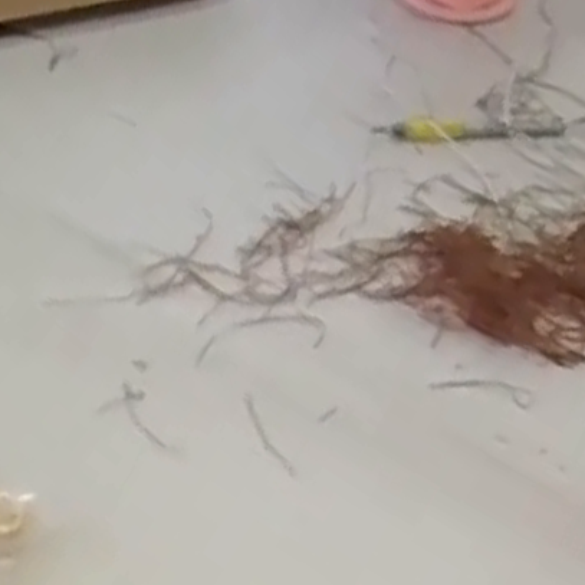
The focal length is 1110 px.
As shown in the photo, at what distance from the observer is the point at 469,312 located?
22.24 inches

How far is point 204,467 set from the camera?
500 mm

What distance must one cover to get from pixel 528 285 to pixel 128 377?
0.710 feet

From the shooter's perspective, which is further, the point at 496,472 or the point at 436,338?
the point at 436,338

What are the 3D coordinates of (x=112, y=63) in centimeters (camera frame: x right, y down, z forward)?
(-12.1, -15.6, 76.3)

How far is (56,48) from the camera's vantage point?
771 millimetres

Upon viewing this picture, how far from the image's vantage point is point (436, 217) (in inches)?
25.38

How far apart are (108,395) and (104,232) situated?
11.6 centimetres

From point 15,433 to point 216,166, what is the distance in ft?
0.717

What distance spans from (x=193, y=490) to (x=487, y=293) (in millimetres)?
184

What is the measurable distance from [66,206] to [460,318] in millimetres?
232

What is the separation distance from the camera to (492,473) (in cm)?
49.0

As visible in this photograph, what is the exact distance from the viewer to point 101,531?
47.7 centimetres

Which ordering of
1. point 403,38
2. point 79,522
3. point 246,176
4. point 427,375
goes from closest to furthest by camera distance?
point 79,522 → point 427,375 → point 246,176 → point 403,38

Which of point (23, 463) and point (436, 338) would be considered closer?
point (23, 463)

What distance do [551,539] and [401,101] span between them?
0.358 m

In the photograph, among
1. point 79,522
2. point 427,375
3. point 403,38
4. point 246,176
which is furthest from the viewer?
point 403,38

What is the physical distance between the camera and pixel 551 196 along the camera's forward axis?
2.206 ft

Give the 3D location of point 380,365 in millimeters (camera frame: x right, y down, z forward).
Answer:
(43, 36, 541)

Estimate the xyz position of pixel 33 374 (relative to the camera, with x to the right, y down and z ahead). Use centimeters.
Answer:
(-12.2, 3.9, 54.1)

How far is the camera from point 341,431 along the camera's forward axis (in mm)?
512

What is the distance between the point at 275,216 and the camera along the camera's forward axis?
2.067 feet

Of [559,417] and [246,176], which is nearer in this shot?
[559,417]
